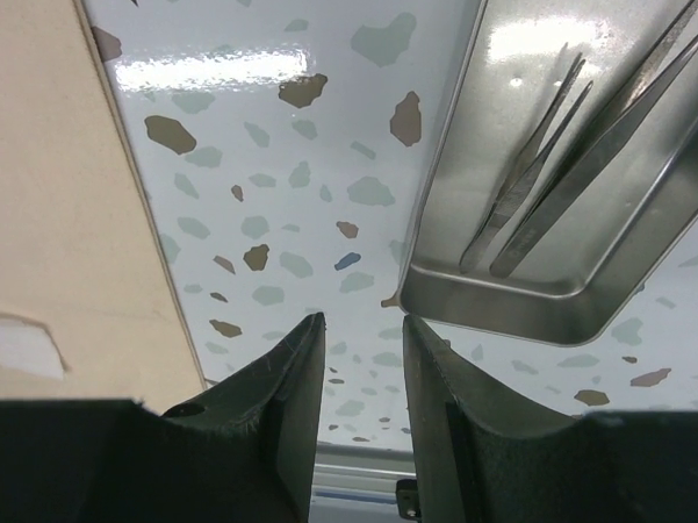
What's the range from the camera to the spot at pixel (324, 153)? 18.3 cm.
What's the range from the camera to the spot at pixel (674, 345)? 22.3 cm.
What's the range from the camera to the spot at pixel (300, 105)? 17.1 cm.
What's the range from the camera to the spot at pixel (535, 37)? 14.1 cm.
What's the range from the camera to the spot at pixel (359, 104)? 16.7 cm.
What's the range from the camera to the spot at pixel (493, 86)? 15.3 cm.
